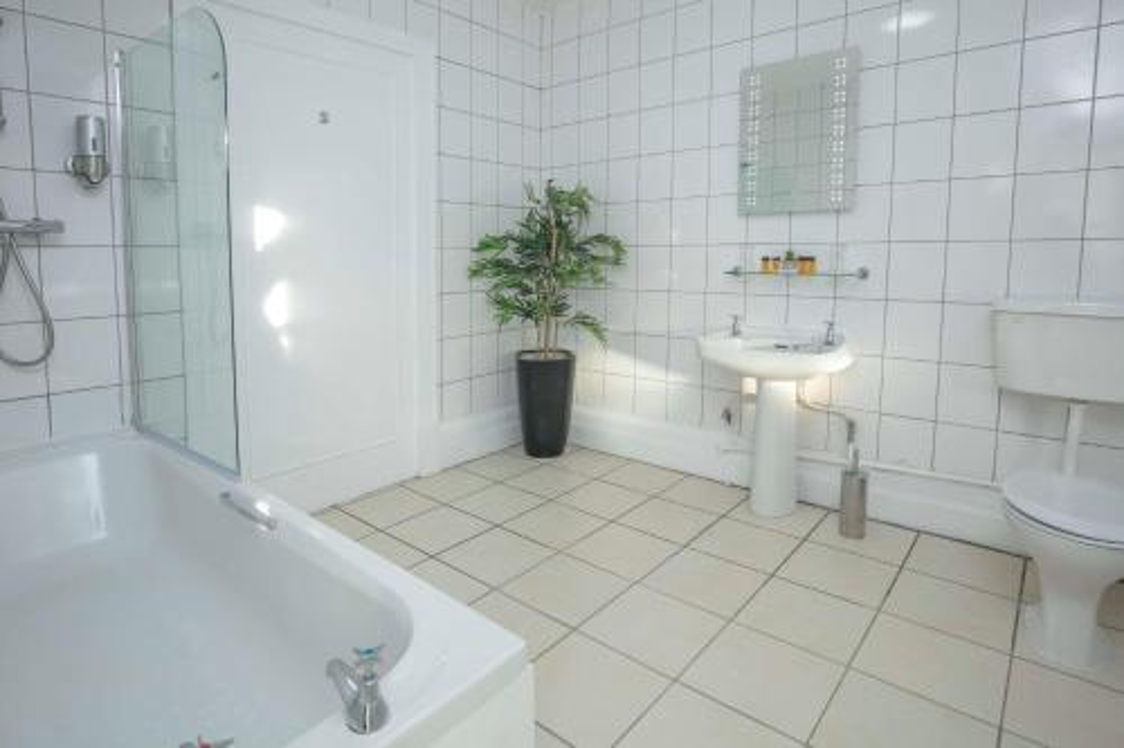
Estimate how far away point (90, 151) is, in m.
1.942
